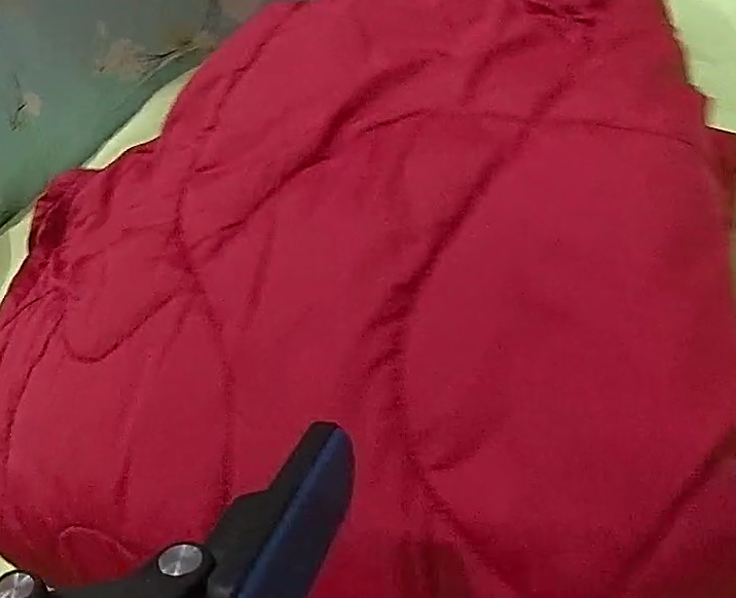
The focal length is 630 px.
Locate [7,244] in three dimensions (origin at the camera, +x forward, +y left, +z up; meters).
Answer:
(0.724, 0.475, 0.060)

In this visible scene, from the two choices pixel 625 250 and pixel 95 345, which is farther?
pixel 95 345

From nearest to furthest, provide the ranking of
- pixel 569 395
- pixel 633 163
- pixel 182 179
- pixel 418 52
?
pixel 569 395 < pixel 633 163 < pixel 418 52 < pixel 182 179

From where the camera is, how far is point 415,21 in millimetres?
268

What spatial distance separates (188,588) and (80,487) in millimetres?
184

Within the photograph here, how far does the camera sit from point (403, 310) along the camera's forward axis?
18.7 centimetres

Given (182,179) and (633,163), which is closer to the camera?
(633,163)

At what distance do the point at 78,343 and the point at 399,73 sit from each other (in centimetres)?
19.7

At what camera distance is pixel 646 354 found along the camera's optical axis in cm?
14.4

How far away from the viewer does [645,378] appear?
0.464 feet

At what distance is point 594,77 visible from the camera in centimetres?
20.1

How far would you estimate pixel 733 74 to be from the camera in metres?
0.246

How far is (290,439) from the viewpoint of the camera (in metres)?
0.186

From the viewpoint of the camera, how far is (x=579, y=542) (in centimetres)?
13.3

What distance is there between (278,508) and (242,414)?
10.8 cm

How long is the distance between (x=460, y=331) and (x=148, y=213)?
20.4 cm

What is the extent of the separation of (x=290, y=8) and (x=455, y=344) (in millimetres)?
241

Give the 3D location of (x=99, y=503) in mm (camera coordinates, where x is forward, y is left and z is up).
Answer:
(218, 106, -76)

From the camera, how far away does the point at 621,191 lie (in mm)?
166

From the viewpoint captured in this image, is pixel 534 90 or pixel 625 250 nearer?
pixel 625 250

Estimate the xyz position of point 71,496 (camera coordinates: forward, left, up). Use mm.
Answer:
(232, 126, -79)

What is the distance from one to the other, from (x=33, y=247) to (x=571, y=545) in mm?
472

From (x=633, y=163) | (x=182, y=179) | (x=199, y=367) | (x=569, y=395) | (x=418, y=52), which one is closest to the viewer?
(x=569, y=395)
